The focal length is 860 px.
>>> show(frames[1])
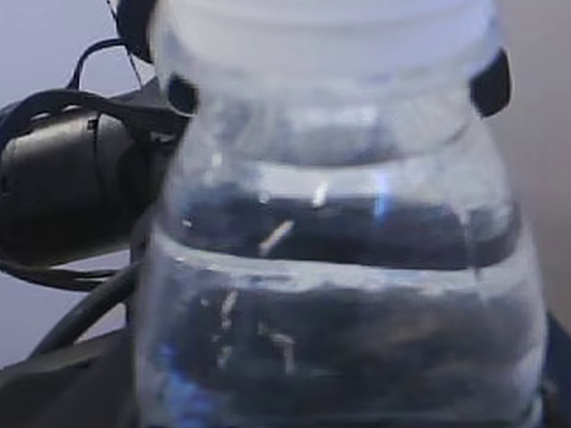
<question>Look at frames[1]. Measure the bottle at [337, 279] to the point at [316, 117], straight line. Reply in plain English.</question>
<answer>17 mm</answer>
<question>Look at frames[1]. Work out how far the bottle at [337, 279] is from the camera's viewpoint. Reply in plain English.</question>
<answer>Depth: 89 mm.</answer>
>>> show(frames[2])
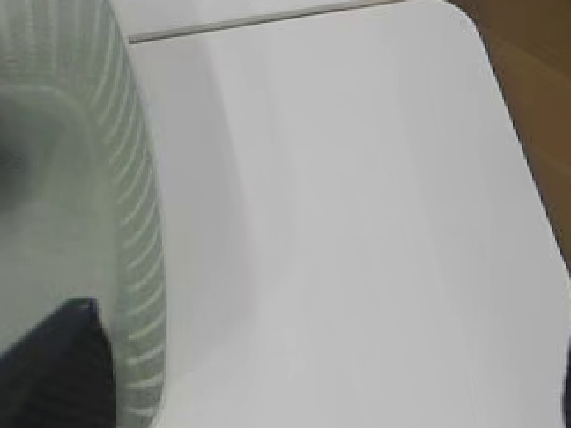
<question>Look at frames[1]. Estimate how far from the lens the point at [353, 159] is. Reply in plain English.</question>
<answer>89 mm.</answer>
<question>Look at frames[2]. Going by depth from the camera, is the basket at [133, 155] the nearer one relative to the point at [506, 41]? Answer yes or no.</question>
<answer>Yes</answer>
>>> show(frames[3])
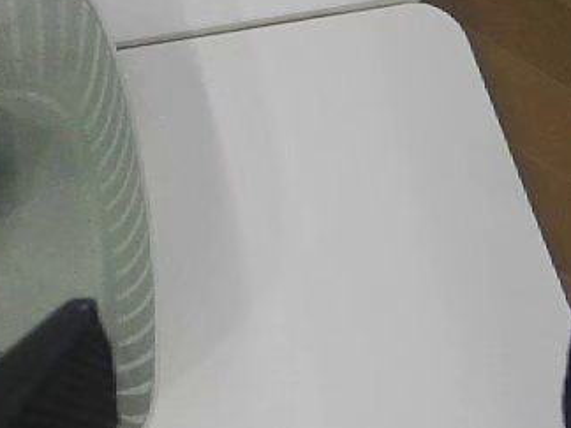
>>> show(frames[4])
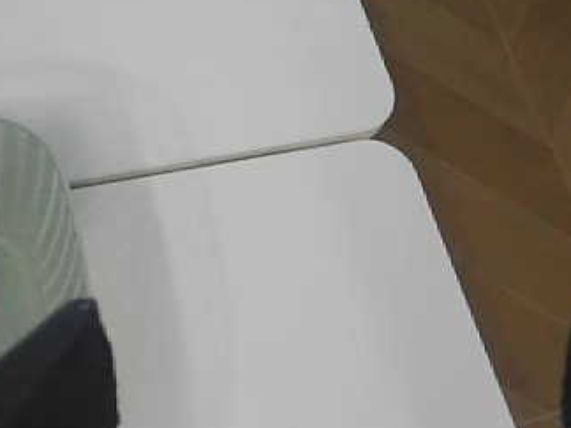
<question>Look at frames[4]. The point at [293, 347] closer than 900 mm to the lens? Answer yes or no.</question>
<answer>Yes</answer>
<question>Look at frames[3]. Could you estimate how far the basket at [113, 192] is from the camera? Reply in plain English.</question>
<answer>The camera is 404 mm from the basket at [113, 192].</answer>
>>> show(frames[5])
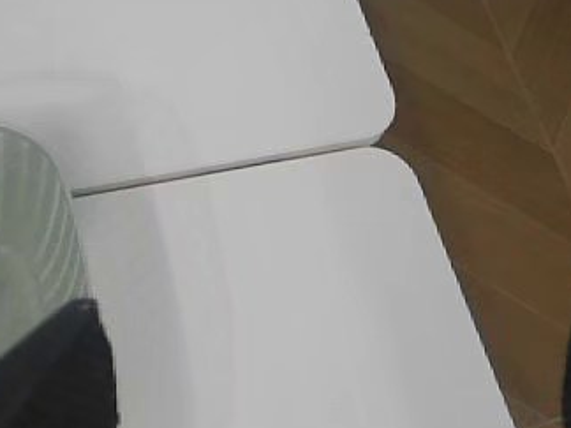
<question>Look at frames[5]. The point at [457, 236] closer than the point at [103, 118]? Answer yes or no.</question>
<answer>No</answer>
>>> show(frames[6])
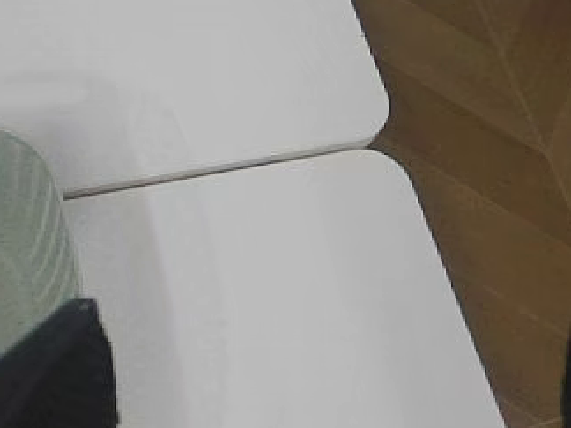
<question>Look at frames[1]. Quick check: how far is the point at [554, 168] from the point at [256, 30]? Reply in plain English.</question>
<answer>~1202 mm</answer>
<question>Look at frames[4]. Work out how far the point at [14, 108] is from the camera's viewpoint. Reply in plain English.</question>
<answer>I'd say 481 mm.</answer>
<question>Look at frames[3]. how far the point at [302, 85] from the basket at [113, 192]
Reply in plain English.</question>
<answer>It's about 122 mm.</answer>
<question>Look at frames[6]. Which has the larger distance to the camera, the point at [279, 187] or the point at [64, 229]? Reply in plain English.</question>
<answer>I'd go with the point at [279, 187].</answer>
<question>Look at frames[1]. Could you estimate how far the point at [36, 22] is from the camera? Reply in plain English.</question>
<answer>It's 1008 mm away.</answer>
